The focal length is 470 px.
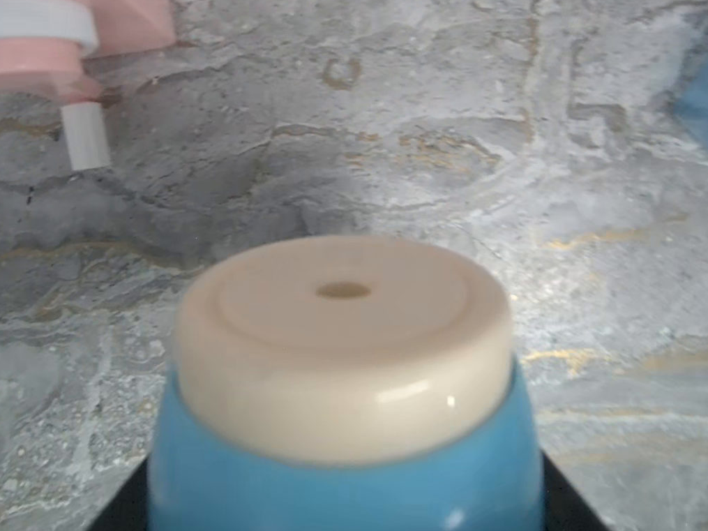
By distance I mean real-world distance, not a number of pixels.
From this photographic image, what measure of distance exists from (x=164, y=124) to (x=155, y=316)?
2.60 inches

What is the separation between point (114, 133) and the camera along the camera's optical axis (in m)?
0.161

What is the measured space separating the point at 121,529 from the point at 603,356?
0.611 ft

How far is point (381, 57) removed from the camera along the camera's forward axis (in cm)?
16.5

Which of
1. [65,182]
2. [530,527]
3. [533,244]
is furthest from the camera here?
[533,244]

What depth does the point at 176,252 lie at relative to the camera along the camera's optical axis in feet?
0.568

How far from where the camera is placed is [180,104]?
0.161 metres

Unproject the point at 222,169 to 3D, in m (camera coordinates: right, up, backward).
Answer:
(-0.048, 0.034, -0.168)

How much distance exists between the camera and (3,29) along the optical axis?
8.7 centimetres

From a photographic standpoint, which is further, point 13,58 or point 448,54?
point 448,54

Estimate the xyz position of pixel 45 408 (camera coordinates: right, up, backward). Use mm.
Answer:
(-113, -47, -180)

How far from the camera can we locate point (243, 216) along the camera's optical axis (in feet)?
0.567

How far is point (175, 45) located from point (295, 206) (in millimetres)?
69

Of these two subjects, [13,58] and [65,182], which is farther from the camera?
[65,182]

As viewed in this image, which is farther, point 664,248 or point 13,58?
point 664,248

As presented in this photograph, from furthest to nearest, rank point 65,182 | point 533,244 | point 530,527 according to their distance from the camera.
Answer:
point 533,244 > point 65,182 > point 530,527

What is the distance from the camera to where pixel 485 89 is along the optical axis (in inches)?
6.81

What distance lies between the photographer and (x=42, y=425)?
182 millimetres

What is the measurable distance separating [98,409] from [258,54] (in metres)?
0.136

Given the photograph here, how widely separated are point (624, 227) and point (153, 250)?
18.6 centimetres

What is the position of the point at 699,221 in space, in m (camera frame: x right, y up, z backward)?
(0.145, 0.018, -0.196)

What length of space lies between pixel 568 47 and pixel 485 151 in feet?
0.164

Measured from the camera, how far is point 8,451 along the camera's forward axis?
182mm
